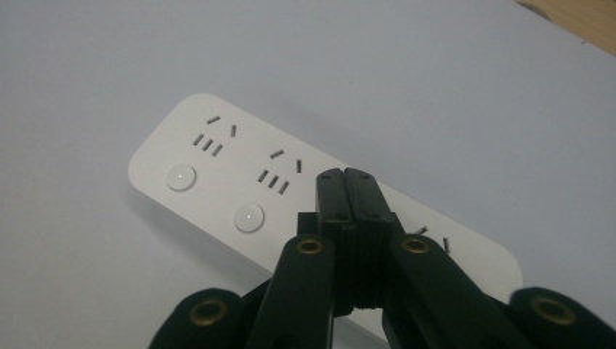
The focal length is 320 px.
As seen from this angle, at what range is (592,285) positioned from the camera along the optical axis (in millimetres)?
179

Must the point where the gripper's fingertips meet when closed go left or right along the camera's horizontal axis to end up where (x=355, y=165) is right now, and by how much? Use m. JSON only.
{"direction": "right", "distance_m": 0.022}

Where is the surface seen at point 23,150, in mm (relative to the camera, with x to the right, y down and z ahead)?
(-180, -15, 199)

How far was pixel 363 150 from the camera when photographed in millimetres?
206

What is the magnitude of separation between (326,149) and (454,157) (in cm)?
8.4

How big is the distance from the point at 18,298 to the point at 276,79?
0.644ft

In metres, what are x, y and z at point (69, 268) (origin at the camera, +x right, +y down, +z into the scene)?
(-0.131, 0.052, 0.172)

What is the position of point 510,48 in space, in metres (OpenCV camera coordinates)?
(0.159, -0.098, 0.245)

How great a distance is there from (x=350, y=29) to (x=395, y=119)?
8.6 centimetres

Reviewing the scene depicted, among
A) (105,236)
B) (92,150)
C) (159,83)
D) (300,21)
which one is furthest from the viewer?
(300,21)

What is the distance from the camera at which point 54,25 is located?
0.240 m

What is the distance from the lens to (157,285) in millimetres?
170

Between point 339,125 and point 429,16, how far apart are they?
0.131 m

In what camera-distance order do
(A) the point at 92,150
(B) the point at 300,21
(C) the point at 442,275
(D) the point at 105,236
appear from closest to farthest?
(C) the point at 442,275, (D) the point at 105,236, (A) the point at 92,150, (B) the point at 300,21

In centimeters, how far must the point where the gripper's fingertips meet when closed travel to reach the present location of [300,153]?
6.0

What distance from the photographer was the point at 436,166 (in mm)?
203

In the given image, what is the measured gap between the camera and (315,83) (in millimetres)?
226

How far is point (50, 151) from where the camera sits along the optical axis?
199mm

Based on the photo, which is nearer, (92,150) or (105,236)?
(105,236)

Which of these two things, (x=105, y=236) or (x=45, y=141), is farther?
(x=45, y=141)

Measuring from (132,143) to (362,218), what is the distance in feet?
0.592

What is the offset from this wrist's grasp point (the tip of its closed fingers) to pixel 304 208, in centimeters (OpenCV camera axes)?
(-1.0, 1.0, 4.4)

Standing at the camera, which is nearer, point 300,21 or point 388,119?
point 388,119

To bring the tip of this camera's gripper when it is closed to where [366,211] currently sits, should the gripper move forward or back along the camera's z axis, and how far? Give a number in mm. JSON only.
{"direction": "back", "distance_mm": 30}

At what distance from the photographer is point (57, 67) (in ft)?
0.737

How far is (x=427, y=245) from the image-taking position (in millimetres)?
72
